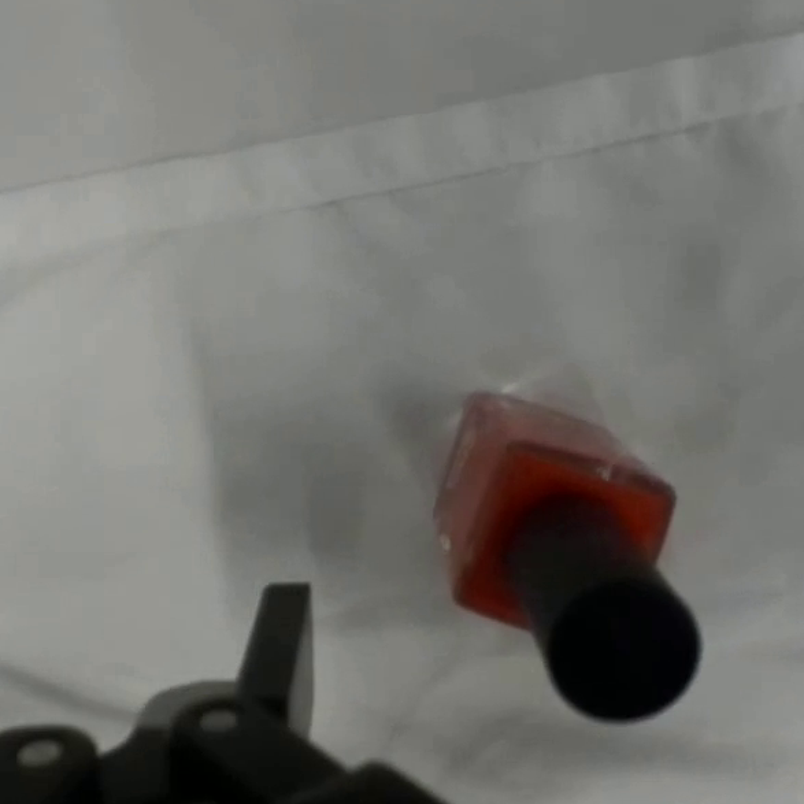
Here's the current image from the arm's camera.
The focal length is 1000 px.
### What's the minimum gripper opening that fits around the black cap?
about 0.016 m

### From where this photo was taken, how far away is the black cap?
about 0.110 m

